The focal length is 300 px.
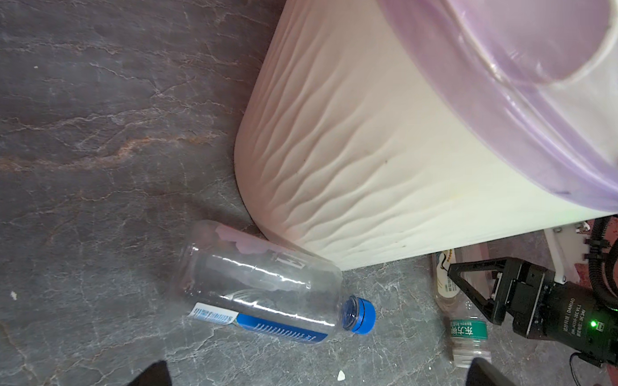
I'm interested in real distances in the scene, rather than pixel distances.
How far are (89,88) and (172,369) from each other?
0.235 m

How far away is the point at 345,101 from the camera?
0.153 meters

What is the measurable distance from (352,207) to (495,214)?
0.261 feet

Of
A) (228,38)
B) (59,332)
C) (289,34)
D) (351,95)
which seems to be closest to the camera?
(351,95)

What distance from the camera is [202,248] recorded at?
0.691 ft

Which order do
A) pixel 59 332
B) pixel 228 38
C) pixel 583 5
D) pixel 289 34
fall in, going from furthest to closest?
pixel 228 38
pixel 59 332
pixel 289 34
pixel 583 5

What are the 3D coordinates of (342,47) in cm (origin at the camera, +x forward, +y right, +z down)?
(14.3, 1.6, -6.4)

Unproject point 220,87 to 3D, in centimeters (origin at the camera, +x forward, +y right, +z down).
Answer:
(34.3, -9.8, -10.9)

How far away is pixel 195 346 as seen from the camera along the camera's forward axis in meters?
0.241

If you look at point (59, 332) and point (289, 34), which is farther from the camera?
point (59, 332)

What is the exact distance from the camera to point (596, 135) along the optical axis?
0.098 m

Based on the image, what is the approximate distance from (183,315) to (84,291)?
71 millimetres

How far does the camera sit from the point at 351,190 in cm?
18.2

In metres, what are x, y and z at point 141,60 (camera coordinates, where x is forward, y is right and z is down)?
(0.309, -0.165, -0.123)

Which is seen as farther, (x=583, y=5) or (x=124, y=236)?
(x=124, y=236)

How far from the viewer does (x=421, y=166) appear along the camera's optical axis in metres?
0.142

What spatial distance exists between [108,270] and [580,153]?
0.289 meters

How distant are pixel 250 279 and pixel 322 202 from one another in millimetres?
74

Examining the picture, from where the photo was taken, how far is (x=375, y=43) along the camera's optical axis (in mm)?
127

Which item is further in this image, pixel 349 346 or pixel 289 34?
pixel 349 346

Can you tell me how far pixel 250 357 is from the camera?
0.258 metres

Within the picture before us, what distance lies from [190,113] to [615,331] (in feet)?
1.390

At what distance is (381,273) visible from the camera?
359mm
